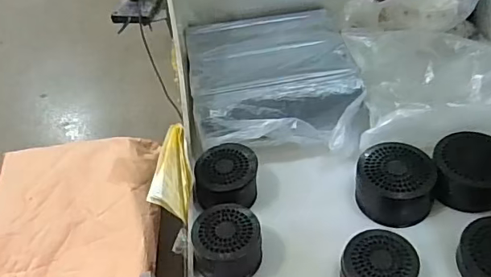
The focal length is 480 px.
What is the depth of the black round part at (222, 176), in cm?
81.7
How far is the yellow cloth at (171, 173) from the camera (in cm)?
76.2
